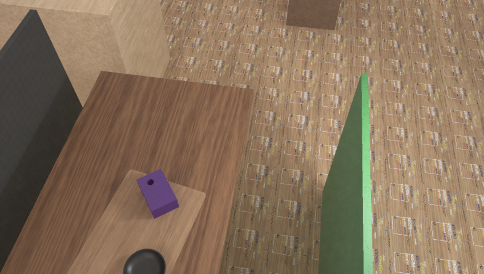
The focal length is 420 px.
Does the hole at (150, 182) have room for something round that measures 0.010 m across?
Yes.

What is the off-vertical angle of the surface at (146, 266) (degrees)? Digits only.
90

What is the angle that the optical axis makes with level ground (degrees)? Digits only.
54

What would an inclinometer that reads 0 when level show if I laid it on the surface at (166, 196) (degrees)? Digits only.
0

